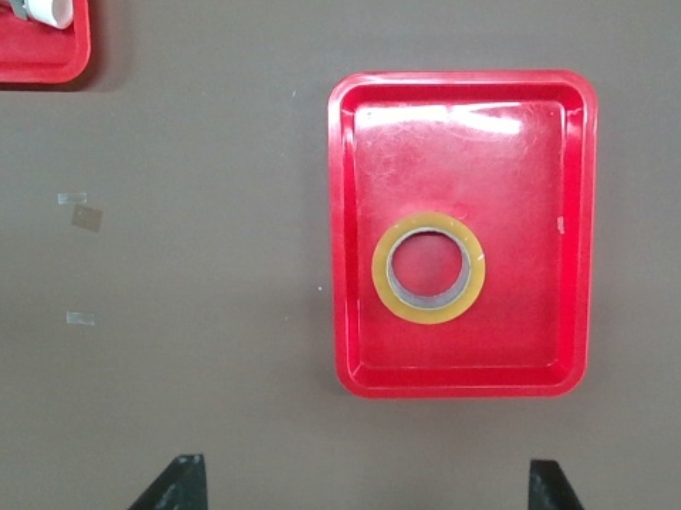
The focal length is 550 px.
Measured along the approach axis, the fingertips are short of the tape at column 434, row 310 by 38 centimetres.
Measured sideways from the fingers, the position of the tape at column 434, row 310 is 4 centimetres to the right.
